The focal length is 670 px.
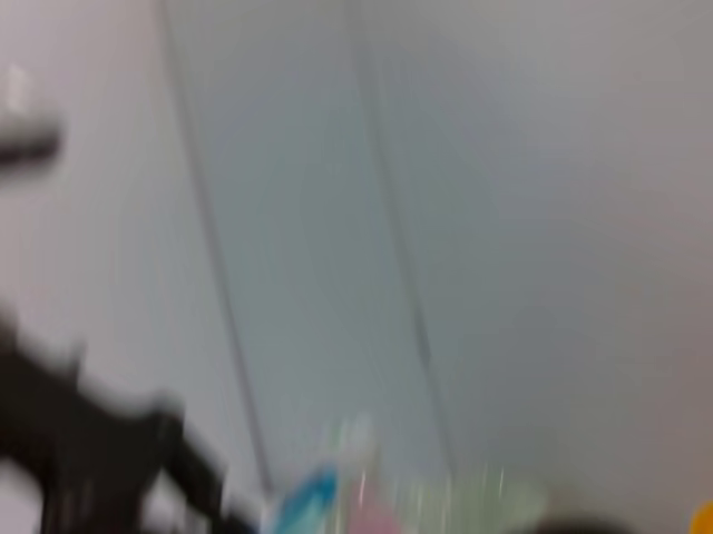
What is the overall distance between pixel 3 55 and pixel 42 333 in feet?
1.132

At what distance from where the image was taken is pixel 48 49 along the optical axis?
86.7 cm

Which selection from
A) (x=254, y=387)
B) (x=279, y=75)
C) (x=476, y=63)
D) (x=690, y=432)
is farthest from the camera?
(x=254, y=387)

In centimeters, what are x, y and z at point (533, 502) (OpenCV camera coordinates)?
(15.3, 21.2, 61.6)

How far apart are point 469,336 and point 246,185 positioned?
1.303ft

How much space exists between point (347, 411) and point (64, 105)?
53.4 centimetres

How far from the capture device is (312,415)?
891mm

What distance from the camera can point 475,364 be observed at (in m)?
0.649

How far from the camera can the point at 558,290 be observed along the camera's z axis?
0.561 m

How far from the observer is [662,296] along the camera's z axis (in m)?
0.496

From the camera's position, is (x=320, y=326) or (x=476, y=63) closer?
(x=476, y=63)

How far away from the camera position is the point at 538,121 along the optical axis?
54.2 cm

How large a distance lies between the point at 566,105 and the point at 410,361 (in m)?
0.319

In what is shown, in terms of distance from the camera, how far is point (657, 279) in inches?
19.53

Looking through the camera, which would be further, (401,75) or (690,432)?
(401,75)

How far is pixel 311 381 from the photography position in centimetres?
87.5

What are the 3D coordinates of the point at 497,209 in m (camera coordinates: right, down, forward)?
(0.117, -0.051, 0.591)

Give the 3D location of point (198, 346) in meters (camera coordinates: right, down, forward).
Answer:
(-0.238, 0.113, 0.973)

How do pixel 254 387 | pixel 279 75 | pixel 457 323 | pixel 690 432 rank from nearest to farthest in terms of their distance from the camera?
pixel 690 432 < pixel 457 323 < pixel 279 75 < pixel 254 387

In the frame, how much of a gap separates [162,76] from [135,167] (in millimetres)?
142

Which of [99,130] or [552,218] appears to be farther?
[99,130]

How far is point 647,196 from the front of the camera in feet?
1.604

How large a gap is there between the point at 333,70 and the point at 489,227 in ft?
0.823
